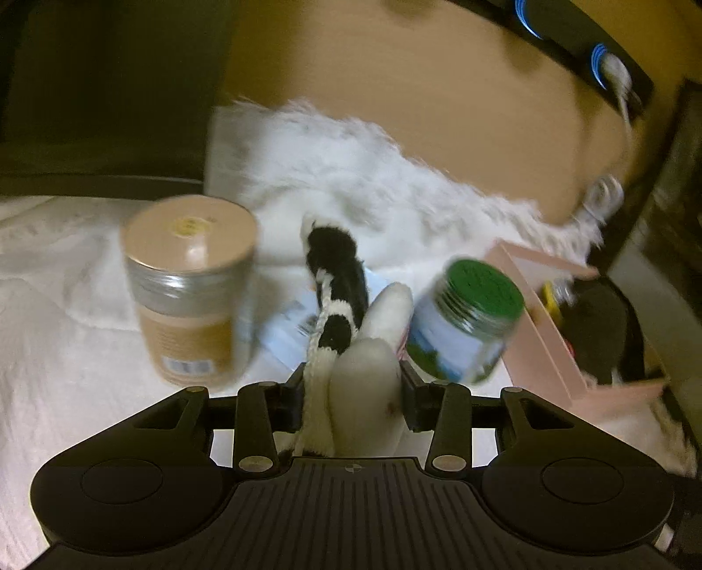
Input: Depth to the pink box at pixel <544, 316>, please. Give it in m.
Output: 0.240 m
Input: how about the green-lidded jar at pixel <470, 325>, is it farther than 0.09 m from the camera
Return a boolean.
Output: true
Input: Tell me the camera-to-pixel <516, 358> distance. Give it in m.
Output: 0.263 m
